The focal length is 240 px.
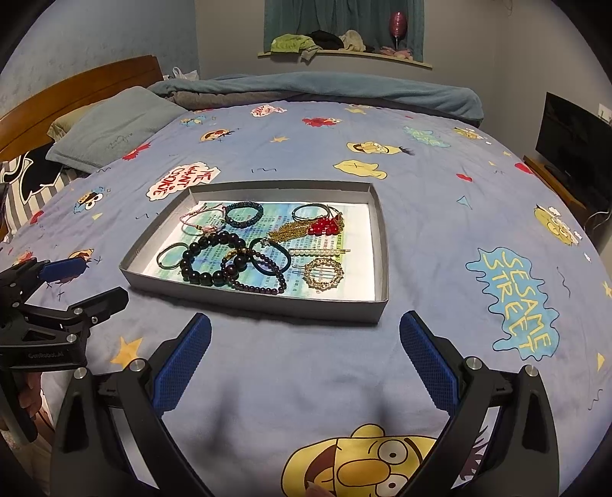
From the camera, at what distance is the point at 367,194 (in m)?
0.309

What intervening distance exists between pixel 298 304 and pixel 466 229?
0.851 feet

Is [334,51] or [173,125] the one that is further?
[334,51]

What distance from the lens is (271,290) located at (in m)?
0.221

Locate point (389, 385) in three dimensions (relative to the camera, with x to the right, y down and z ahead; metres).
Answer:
(0.065, 0.102, 0.148)

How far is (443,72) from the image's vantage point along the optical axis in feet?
4.606

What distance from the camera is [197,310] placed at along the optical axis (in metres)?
0.213

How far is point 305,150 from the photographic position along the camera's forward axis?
49.4 centimetres

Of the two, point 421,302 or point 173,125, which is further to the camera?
point 173,125

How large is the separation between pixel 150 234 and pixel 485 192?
58.0cm

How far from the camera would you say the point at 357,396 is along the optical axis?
0.476 ft

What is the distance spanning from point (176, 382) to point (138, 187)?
526mm

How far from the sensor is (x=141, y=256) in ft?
0.845

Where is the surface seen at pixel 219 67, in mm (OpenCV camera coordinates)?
(-836, -1816, 1705)

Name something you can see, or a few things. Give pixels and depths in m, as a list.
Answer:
- bed (421, 229): 0.276 m
- grey tray (383, 245): 0.219 m

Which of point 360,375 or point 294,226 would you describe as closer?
point 360,375

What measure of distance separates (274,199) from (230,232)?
0.275 feet

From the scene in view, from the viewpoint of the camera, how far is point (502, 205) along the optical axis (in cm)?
31.6
